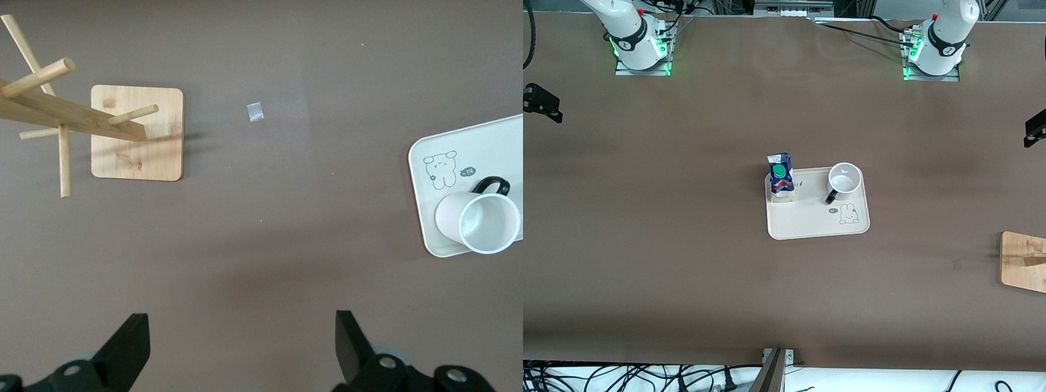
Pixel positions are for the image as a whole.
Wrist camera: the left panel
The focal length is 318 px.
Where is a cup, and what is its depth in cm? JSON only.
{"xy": [486, 223], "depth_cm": 56.3}
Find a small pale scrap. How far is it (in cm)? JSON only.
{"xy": [255, 112], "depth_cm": 55.1}
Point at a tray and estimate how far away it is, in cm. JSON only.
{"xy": [433, 163], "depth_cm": 55.7}
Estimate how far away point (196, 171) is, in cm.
56.2
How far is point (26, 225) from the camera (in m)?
0.573
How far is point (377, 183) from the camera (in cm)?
56.1
